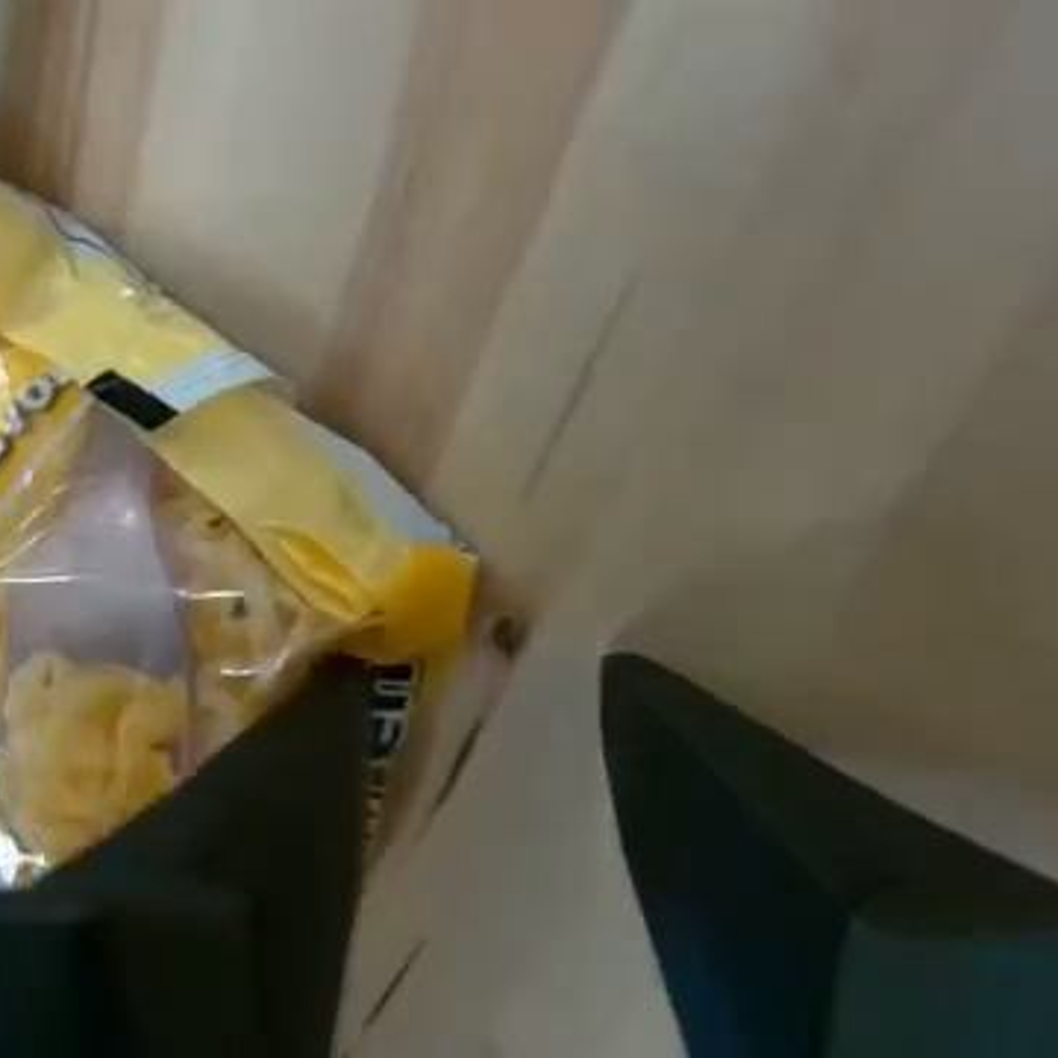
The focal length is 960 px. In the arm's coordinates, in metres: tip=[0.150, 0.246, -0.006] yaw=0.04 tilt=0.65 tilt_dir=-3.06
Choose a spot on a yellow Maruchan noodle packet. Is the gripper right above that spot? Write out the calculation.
Yellow Maruchan noodle packet: pixel (119, 542)
Spot straight below the gripper: (518, 690)
Gap right in the image: about -0.040 m
Gap up in the image: about 0.018 m
Image right, in the arm's axes = (cos(yaw), sin(yaw)) = (cos(0.04), sin(0.04)) = (0.999, 0.040)
Image up, in the arm's axes = (-sin(yaw), cos(yaw)) = (-0.040, 0.999)
Move = gap right * image right + gap up * image up = -0.040 * (0.999, 0.040) + 0.018 * (-0.040, 0.999) = (-0.041, 0.016) m
Goal = tip + move = (0.150, 0.246) + (-0.041, 0.016) = (0.109, 0.262) m
Distance to move = sqrt((-0.041)^2 + 0.016^2) = 0.044 m
Lined up (within 0.02 m)? 0.044 >= 0.02, so no
